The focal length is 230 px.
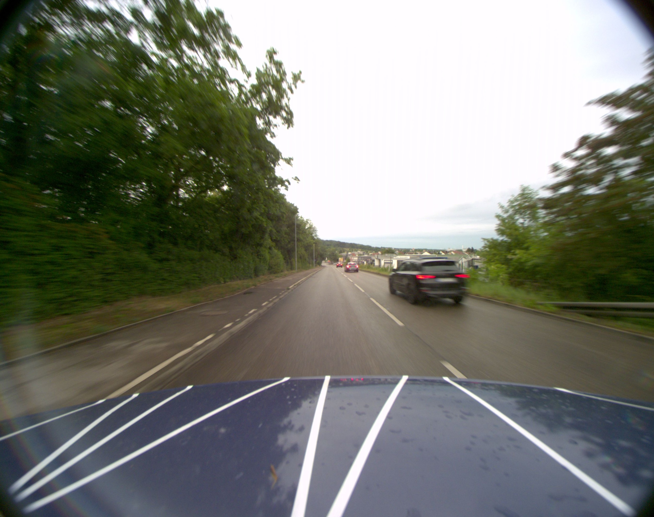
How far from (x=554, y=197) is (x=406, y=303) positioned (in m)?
5.52

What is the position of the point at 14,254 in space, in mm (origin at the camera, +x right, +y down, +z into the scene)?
(-6218, -129, 4555)

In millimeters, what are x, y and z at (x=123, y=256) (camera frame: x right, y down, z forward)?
(-6531, -157, 7322)

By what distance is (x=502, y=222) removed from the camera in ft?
55.5

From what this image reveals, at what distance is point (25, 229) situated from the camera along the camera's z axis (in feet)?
15.2

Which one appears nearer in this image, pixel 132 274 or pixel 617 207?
pixel 617 207

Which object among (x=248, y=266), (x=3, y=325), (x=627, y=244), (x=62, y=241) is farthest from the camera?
(x=248, y=266)

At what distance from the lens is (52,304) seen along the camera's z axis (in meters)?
5.37

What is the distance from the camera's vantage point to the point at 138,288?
7.78 meters

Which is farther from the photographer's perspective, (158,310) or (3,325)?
(158,310)

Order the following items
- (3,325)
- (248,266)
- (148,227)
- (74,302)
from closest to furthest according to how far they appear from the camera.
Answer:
(3,325) < (74,302) < (148,227) < (248,266)

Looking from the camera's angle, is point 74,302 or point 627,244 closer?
point 74,302

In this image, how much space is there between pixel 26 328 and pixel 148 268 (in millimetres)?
3208

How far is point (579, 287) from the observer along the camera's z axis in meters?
8.41

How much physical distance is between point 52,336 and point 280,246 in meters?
28.7

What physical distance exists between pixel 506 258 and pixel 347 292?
34.8ft

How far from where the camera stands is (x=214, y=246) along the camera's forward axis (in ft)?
56.4

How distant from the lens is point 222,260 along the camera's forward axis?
48.5 feet

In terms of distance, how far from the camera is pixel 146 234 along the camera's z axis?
379 inches

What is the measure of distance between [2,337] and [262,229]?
45.9ft

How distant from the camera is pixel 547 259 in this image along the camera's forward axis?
9.83m

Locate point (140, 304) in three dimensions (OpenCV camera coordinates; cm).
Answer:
(-631, 146, 773)

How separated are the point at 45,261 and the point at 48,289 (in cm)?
70
